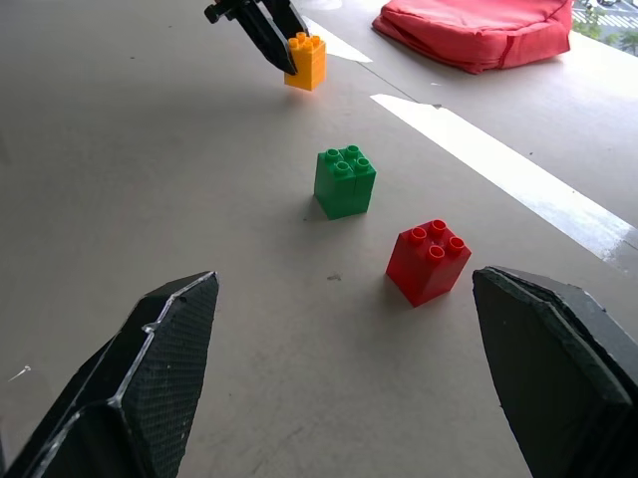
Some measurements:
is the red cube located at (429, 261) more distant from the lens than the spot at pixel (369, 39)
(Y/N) N
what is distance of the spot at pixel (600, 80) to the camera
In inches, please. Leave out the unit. 19.3
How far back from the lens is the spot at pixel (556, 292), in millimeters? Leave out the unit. 75
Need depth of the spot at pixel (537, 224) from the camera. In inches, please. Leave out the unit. 11.5
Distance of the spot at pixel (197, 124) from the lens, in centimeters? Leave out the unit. 34.1
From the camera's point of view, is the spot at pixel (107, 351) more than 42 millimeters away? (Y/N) Y
